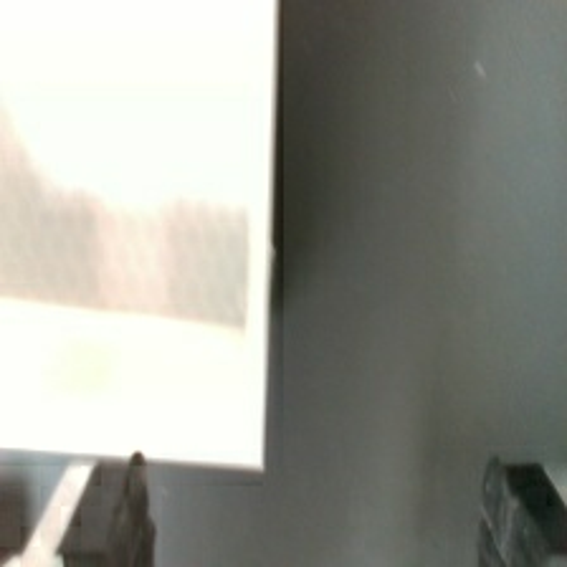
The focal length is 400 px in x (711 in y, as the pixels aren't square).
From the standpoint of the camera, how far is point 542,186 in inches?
5.76

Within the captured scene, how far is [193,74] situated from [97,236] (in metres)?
0.046

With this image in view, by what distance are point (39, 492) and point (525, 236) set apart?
0.194 metres

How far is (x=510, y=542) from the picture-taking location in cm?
7.6

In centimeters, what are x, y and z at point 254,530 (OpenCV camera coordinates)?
(-1.4, 5.9, 16.6)

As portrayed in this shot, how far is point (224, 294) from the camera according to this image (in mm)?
145

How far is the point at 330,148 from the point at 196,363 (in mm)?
66

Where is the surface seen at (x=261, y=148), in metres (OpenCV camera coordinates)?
(-0.009, -0.025, 0.136)

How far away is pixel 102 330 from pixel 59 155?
0.120 ft

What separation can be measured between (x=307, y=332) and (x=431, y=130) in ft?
0.197

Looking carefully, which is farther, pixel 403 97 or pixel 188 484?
pixel 188 484

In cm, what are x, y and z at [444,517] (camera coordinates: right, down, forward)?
(6.7, 5.7, 17.1)

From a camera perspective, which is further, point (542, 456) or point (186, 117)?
point (542, 456)

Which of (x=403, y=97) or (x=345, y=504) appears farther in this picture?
(x=345, y=504)

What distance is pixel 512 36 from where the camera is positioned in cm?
13.6

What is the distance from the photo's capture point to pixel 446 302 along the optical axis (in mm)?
153

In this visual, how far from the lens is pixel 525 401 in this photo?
0.163 metres

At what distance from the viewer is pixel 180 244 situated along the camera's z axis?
141 mm

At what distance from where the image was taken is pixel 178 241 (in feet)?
0.462

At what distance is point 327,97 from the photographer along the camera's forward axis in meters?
0.135

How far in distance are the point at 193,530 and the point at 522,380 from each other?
0.137 metres
